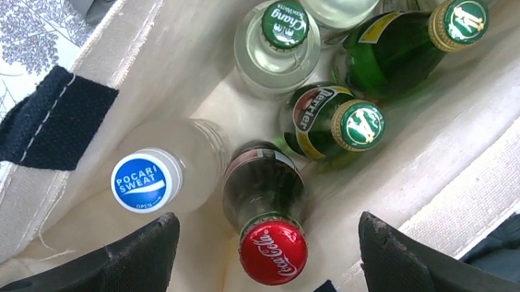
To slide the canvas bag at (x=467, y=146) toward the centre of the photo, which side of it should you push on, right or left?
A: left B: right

B

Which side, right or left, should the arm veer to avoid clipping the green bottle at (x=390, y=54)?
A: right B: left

B

